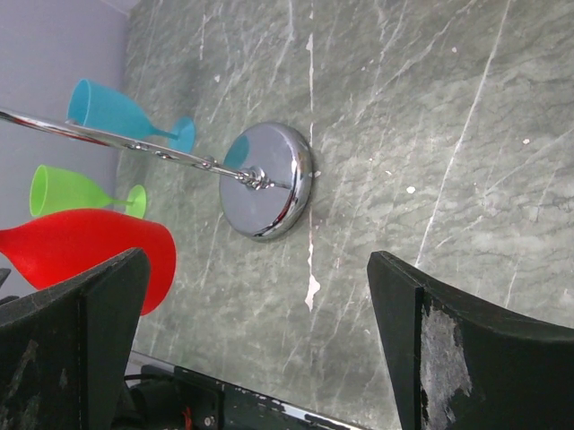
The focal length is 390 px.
**Question:** I'm trying to figure out if the surface at (281, 186) or the surface at (560, 187) is closer to the camera. Which?
1) the surface at (560, 187) 2) the surface at (281, 186)
**Answer:** 1)

**Question:** camera distance: the surface at (132, 214) less than the surface at (518, 258)?
1) No 2) Yes
**Answer:** 1)

**Question:** what is distance of the surface at (13, 240) to the camera
1) 11.7 centimeters 2) 5.7 centimeters 3) 24.1 centimeters 4) 49.6 centimeters
**Answer:** 3)

**Question:** How far off is the surface at (47, 228) from whoever took this picture?
1) 12.7 centimeters 2) 25.2 centimeters
**Answer:** 2)

**Question:** Is the surface at (34, 103) less than 40 centimeters out from the lens?
1) No 2) Yes
**Answer:** 1)

